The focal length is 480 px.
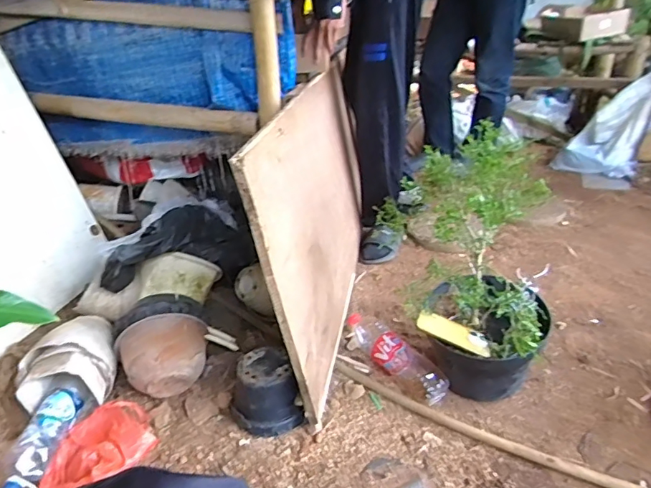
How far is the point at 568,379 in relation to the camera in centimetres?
114.9

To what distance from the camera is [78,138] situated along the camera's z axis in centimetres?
165.2

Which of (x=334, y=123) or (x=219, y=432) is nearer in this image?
(x=219, y=432)

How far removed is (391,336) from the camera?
122.4 centimetres

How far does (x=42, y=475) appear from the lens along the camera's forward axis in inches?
38.87

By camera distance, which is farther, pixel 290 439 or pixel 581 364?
pixel 581 364

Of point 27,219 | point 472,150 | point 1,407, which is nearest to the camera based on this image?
point 472,150

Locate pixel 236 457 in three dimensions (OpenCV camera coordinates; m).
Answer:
(-0.187, 0.448, 1.017)

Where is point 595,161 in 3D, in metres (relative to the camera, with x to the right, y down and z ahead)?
(1.285, -0.394, 2.305)

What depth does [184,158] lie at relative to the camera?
1.67 m

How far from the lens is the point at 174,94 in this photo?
1.48 m

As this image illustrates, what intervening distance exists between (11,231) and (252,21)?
90.8 centimetres

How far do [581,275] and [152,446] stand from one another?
1314mm

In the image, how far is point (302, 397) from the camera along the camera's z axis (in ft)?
3.33

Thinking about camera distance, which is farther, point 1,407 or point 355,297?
point 355,297

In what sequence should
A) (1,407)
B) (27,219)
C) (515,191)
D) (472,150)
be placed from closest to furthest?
1. (472,150)
2. (515,191)
3. (1,407)
4. (27,219)

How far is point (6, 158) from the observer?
1.40 meters

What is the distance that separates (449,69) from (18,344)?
195.5cm

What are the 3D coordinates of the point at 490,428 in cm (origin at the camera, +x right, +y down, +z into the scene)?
(35.8, 40.0, 104.8)

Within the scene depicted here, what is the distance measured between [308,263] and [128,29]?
919 millimetres

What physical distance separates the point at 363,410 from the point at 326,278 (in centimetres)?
33.2

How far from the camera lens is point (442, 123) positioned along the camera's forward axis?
2292 millimetres

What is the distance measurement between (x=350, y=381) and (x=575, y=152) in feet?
6.07
